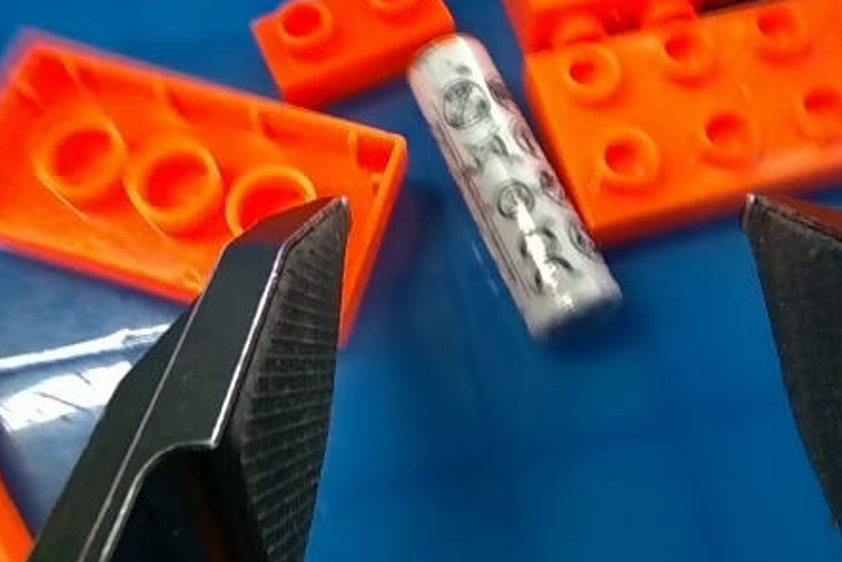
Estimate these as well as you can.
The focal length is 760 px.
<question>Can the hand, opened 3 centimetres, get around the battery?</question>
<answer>Yes</answer>
